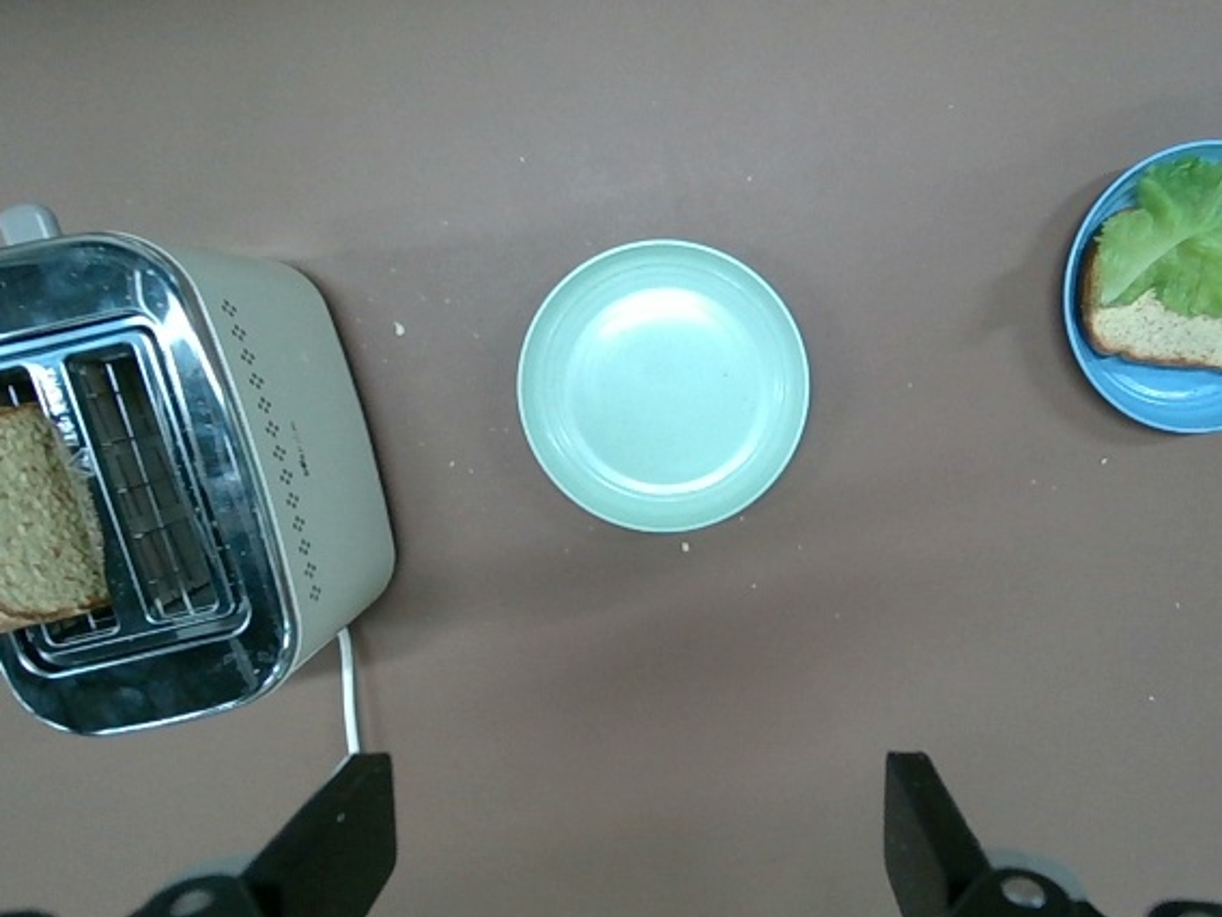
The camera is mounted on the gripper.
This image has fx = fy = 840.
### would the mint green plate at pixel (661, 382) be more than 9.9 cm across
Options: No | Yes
Yes

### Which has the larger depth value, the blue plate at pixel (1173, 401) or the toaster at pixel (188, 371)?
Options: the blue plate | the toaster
the blue plate

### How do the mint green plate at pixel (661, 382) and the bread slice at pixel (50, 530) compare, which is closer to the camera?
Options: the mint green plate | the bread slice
the bread slice

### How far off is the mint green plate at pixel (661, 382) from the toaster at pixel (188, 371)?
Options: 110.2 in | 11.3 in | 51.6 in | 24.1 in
11.3 in

